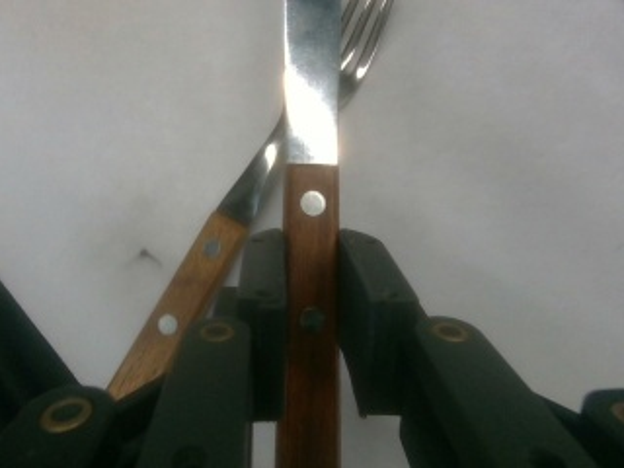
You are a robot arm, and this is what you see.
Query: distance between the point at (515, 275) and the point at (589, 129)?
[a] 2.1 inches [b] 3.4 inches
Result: [a] 2.1 inches
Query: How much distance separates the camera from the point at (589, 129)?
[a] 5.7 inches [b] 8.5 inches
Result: [a] 5.7 inches
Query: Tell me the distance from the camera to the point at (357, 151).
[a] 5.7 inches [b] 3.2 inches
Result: [a] 5.7 inches
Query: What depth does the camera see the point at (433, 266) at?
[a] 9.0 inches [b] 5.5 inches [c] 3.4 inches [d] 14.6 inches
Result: [b] 5.5 inches
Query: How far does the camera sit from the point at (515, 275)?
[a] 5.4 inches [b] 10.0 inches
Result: [a] 5.4 inches
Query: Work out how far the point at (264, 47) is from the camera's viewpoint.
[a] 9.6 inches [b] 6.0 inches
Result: [b] 6.0 inches
